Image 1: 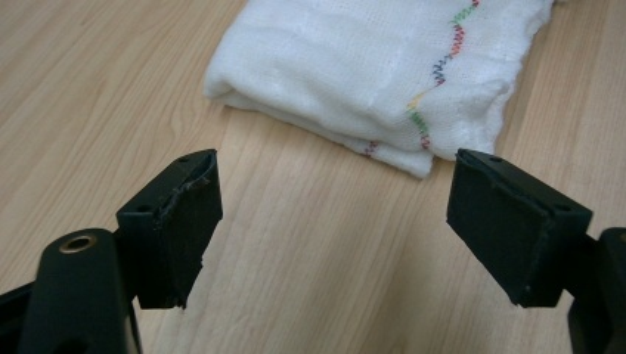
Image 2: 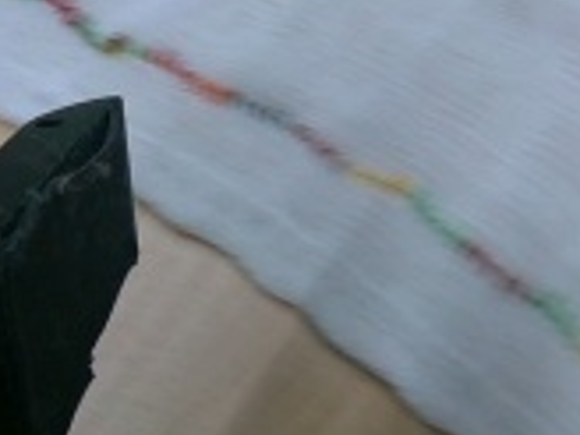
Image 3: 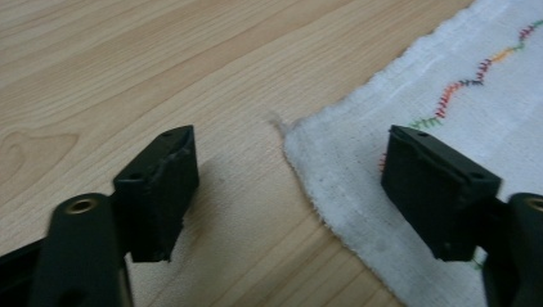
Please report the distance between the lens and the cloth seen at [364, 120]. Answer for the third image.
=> ~116 mm
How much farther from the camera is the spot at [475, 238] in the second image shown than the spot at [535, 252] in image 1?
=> 72 mm
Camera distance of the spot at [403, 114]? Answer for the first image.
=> ~132 mm
